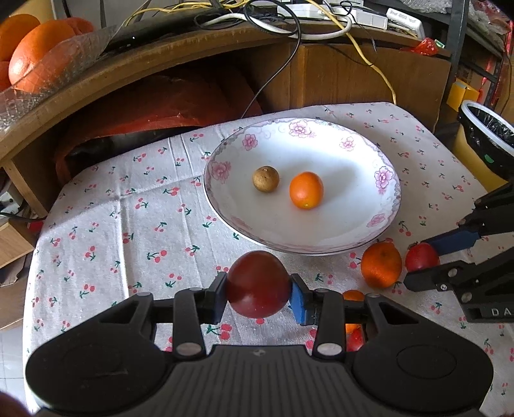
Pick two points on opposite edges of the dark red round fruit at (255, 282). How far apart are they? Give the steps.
Real size: about 4.0 cm
Endpoints: (240, 256), (273, 314)
Size in pixels = sqrt((273 - 240)^2 + (314 - 256)^2) = 67 px
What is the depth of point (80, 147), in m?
0.25
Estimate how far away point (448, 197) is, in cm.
21.9
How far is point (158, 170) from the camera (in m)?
0.26
